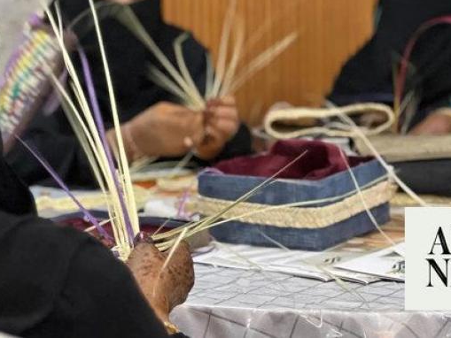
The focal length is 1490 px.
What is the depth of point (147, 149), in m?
2.852
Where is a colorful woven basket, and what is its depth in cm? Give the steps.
Pixel: (27, 80)
Edges: (4, 150), (45, 25)
Size in pixels = √((45 - 4)² + (150 - 25)²) = 132 px
True size ≈ 23.5 cm
Depth = focal length · true size / size in pixels = 1490 · 23.5 / 132 = 265.3 cm
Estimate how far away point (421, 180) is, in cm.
236.0
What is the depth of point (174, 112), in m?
2.793
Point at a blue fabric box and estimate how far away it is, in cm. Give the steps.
Pixel: (299, 220)
Edges: (196, 210), (387, 203)
Size in pixels = √((387 - 196)² + (210 - 203)²) = 191 px
True size ≈ 27.7 cm
Depth = focal length · true size / size in pixels = 1490 · 27.7 / 191 = 216.1 cm
